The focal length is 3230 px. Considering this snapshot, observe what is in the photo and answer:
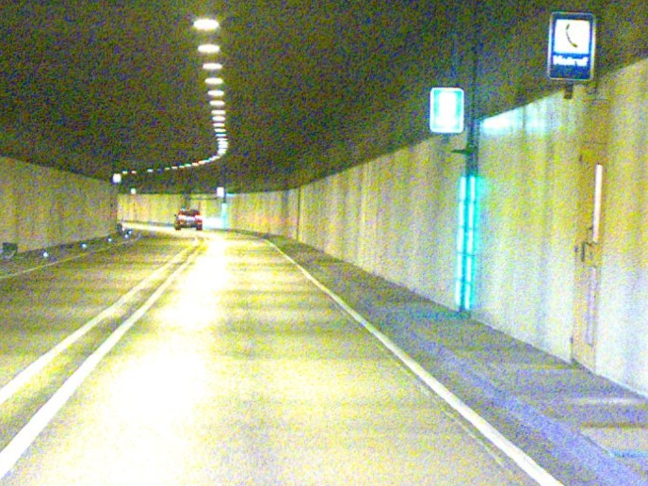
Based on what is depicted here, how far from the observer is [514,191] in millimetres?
41235

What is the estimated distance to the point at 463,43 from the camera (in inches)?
2085

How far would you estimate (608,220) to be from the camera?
1181 inches

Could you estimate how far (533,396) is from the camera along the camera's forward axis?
2546cm

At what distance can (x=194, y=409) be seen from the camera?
24383 millimetres

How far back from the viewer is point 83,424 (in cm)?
2281

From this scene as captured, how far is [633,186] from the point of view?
2810 centimetres

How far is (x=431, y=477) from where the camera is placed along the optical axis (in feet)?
60.8

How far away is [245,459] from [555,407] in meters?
4.84

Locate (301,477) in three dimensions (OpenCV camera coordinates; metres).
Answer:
(-0.13, 1.34, 18.51)

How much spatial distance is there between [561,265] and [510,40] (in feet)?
30.3

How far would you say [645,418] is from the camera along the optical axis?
2204 centimetres

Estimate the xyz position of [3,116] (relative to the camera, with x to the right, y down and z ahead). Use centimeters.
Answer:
(-776, -305, 7790)

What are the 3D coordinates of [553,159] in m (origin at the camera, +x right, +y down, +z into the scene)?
(2.56, -0.93, 36.10)
